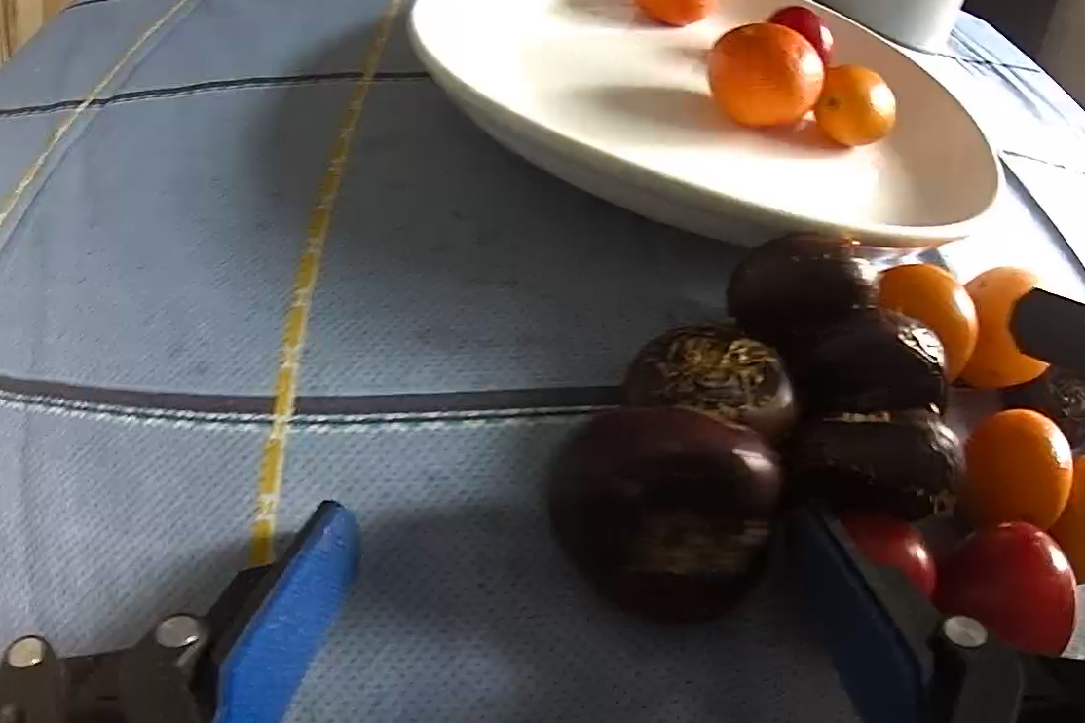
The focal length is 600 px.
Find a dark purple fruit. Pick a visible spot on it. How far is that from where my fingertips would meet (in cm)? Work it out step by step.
Where the fingertips would meet: at (571, 507), depth ≈ 13.1 cm
Dark purple fruit: at (664, 502), depth ≈ 10.3 cm
Ahead = object depth − fingertip depth = 10.3 − 13.1 = -2.8 cm
Right of the fingertips ≈ 1.7 cm
Down from the fingertips ≈ -0.8 cm
Straight-line distance = √(ahead² + right² + down²) = √((-2.8)² + 1.7² + (-0.8)²) = 3.4 cm
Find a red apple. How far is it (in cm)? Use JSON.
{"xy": [885, 542], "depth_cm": 10.4}
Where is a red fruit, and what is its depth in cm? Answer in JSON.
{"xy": [800, 19], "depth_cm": 24.5}
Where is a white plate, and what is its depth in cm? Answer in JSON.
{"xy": [540, 45], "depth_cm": 25.0}
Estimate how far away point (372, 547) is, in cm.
11.8
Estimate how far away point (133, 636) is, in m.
0.093
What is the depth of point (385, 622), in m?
0.108
